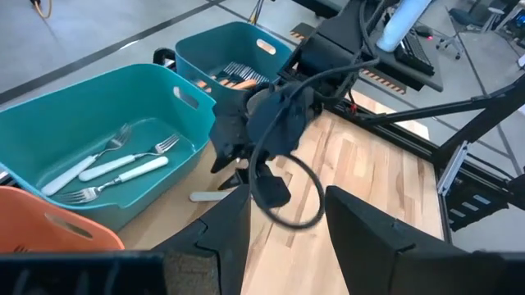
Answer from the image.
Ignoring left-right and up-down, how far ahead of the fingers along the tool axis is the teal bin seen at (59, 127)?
28.2 centimeters
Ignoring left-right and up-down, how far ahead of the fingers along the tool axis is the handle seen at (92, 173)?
28.7 centimeters
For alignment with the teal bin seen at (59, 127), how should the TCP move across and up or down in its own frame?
31.7 centimeters left, 4.7 centimeters down
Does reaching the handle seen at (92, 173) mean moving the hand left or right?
left
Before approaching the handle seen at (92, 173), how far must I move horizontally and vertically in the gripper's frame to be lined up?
28.8 centimeters left, 12.4 centimeters down
